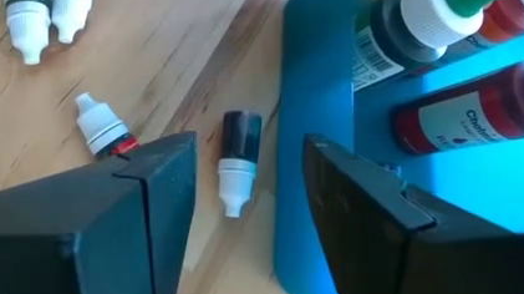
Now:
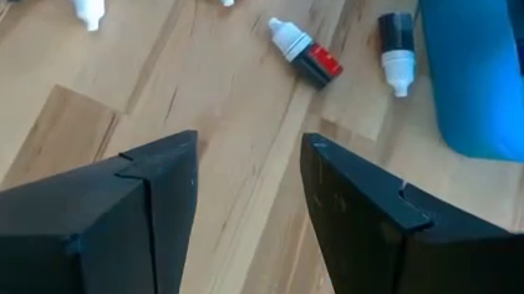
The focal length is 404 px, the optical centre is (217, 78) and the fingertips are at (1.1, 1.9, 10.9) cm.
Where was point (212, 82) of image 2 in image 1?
out of view
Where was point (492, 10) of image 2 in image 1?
[340, 131]
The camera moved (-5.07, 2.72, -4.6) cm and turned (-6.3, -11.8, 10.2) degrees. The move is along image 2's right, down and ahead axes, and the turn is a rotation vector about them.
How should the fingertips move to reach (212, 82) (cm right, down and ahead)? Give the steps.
In image 1: out of view, so can't triangulate
Depth by eye ≈ 22.5 cm
Right of the camera = (x − centre x) × depth / focal length = (212 − 217) × 22.5 / 404 = -0.3 cm
Down from the camera = (y − centre y) × depth / focal length = (82 − 78) × 22.5 / 404 = 0.2 cm
Offset = (right, down, depth) − fingertips = (-0.3, 0.2, 22.5) − (1.1, 1.9, 10.9) = (-1.4, -1.7, 11.6) cm
Would closing now pinch that exact spot? no
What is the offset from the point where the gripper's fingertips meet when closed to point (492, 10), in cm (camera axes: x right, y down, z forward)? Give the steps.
In image 1: (340, 131)
Lens distortion: small
Without the rotation = (340, 131) rotated by (6.3, 11.8, -10.2) degrees = (441, 57)
Parallax in x = 441 − 492 = -51 px
Pixels from centre = 441 − 217 = 224 px
Depth = (focal length × move right − pixels from centre × move ahead) / parallax = (404 × (-5.07) − 224 × (-4.6)) / (-51) = (-2048.28 − (-1030.4)) / (-51) = -1017.88 / (-51) = 20.0 cm
Right of the camera ≈ 13.8 cm
Down from the camera ≈ -3.4 cm
Offset = (right, down, depth) − fingertips = (13.8, -3.4, 20.0) − (1.1, 1.9, 10.9) = (12.7, -5.3, 9.1) cm
Would closing now pinch that exact spot? no
